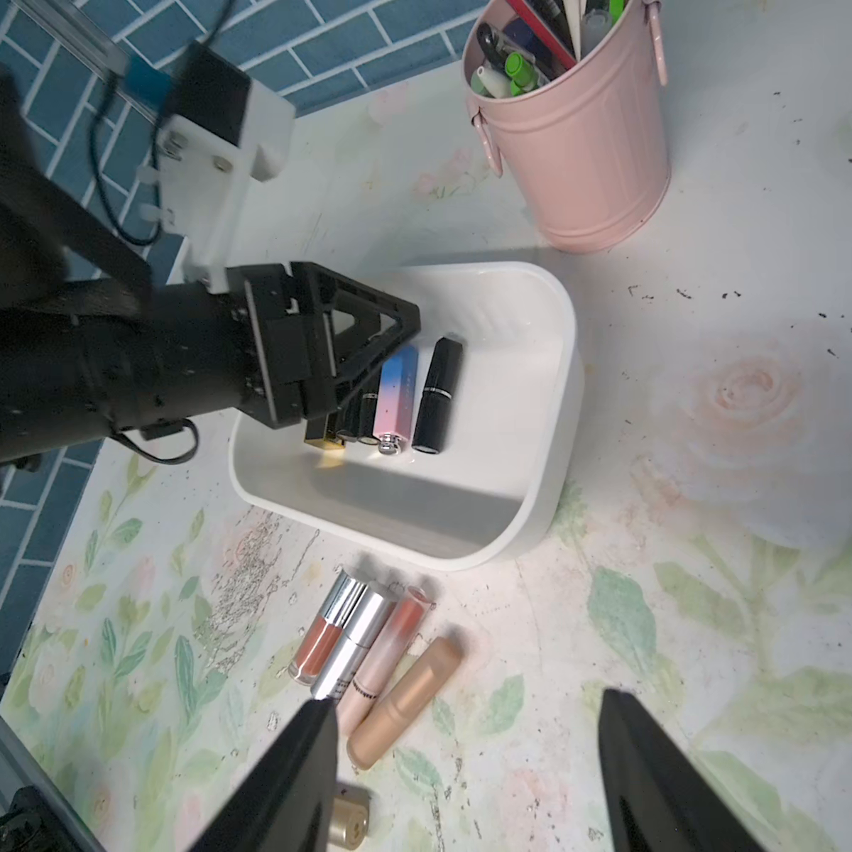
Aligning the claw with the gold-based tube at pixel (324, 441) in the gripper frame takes 10.6 cm left and 8.2 cm down.
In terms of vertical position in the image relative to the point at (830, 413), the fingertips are further down.
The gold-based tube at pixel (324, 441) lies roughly 30.7 cm from the fingertips.
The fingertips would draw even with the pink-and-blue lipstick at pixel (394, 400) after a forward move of 26.2 cm.
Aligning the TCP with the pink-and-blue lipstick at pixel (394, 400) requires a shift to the left.
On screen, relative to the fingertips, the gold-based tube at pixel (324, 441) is higher.
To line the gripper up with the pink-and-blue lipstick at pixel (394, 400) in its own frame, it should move 4.7 cm left and 4.3 cm down.
